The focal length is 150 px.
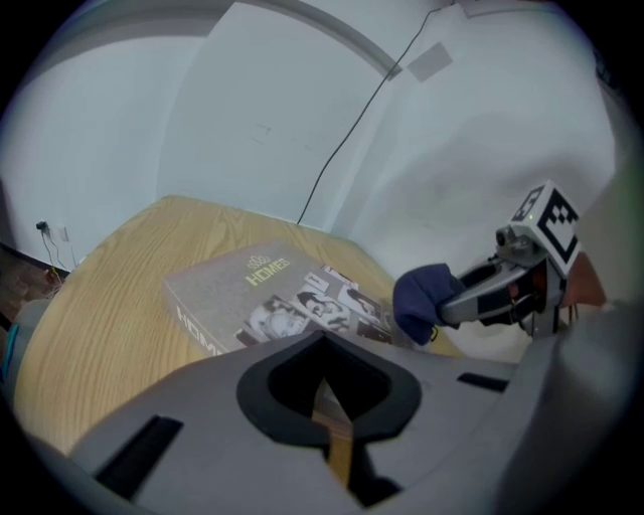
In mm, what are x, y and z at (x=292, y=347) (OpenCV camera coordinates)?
(-18, 54, 82)

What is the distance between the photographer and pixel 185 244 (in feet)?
0.58

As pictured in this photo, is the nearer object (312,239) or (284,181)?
(312,239)

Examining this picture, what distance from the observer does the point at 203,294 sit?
9.7 centimetres

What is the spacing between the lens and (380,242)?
1.690ft

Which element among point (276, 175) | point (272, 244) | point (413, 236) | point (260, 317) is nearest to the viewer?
point (260, 317)

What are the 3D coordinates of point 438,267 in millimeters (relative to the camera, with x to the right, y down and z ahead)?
(133, 11, 148)

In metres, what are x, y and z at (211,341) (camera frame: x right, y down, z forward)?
(-0.071, 0.054, 0.077)

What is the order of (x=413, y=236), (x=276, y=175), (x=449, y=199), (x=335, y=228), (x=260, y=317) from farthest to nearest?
(x=335, y=228) → (x=276, y=175) → (x=413, y=236) → (x=449, y=199) → (x=260, y=317)

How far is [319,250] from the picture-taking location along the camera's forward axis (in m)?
0.36

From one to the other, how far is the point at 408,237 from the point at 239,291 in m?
0.46

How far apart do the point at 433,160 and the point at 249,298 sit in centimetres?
57.4

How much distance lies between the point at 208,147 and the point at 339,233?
1.992ft

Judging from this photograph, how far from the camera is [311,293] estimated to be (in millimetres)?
160

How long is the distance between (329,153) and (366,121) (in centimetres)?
21.6

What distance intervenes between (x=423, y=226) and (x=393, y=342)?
0.37 m

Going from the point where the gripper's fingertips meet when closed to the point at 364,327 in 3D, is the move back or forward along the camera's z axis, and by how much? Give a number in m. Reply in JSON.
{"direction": "forward", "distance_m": 0.040}

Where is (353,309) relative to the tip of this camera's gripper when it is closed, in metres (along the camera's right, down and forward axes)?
(0.029, 0.007, 0.058)

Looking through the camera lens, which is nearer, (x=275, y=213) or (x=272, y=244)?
(x=272, y=244)

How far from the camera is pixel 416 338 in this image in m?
0.14

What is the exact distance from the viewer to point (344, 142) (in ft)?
1.66

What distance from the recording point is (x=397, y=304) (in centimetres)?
14.4

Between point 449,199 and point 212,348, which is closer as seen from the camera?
point 212,348

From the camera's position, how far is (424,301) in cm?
13.4

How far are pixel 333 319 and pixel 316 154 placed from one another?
0.58m

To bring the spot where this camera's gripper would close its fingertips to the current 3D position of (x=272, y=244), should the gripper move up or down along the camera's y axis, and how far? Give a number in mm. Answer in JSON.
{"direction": "up", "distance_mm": 71}

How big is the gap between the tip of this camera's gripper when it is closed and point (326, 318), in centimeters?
2.9
